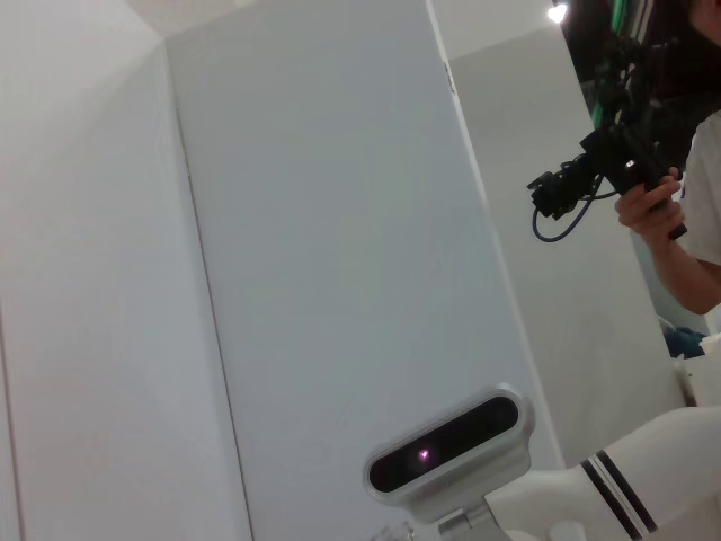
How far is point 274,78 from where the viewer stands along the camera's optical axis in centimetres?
97.7

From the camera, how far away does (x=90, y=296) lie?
0.672 m

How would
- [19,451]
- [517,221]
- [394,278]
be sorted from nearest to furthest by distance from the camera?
[19,451] < [394,278] < [517,221]

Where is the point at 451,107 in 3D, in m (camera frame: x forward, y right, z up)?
(0.903, 0.129, 0.219)

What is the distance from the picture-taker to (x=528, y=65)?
215.2 centimetres

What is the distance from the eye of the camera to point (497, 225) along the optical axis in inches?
80.72

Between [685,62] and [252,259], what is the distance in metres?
0.942

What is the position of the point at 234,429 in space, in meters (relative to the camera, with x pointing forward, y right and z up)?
(0.887, -0.152, -0.201)

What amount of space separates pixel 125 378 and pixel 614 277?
1.551 meters

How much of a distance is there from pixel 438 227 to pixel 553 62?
148.5 cm

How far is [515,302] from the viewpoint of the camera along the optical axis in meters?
0.844

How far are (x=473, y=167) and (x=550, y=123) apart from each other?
1.319 m

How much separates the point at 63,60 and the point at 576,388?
60.97 inches

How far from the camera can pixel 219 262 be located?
0.938 m

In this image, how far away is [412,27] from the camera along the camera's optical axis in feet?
3.093

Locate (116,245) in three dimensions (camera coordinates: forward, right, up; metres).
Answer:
(0.741, -0.254, 0.031)

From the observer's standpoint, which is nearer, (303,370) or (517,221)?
(303,370)

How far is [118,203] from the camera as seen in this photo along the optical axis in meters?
0.770

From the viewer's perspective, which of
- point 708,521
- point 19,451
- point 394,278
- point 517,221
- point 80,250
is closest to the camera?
point 19,451

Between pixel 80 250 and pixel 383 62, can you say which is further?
pixel 383 62

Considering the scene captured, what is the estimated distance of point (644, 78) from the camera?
4.357ft

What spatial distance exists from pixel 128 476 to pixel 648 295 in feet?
5.241

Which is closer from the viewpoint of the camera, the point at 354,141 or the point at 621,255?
the point at 354,141
